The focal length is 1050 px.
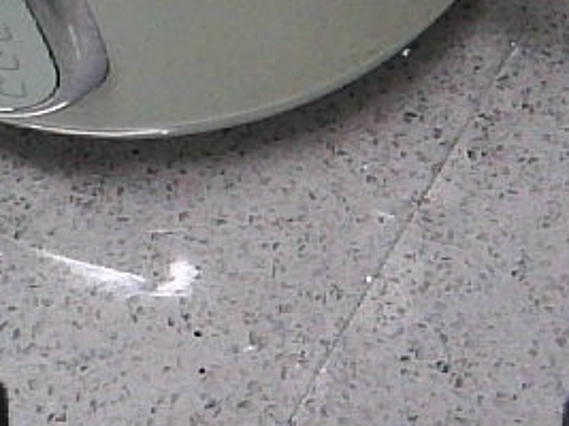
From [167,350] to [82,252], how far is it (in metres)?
0.040

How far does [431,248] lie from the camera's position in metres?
0.316

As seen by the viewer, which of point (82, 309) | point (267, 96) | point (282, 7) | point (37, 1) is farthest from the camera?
point (82, 309)

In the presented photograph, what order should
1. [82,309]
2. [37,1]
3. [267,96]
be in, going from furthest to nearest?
[82,309], [267,96], [37,1]

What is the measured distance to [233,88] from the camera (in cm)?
27.4

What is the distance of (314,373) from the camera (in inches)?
11.85

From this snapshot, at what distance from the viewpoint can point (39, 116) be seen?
0.893ft

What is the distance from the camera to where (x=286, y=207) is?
32.0 centimetres

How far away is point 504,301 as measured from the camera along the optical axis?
1.016 ft

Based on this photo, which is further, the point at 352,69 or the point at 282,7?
the point at 352,69

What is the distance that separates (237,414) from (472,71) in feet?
0.435

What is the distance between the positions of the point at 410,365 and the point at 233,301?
0.054 meters

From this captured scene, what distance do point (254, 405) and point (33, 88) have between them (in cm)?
10.8

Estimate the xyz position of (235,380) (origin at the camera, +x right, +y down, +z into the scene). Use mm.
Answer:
(-14, 48, 300)

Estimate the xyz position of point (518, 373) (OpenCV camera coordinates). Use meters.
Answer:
(0.067, 0.046, 0.302)

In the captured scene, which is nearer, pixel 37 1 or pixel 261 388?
pixel 37 1

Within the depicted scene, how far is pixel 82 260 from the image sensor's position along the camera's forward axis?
31.2 centimetres

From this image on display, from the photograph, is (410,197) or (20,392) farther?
(410,197)

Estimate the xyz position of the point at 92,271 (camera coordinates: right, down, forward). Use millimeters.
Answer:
(-56, 17, 311)

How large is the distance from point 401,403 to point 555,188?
8.3 cm

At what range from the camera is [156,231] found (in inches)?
12.45

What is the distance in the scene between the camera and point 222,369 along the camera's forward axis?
30.1 centimetres

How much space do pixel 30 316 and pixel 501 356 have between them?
0.136 meters
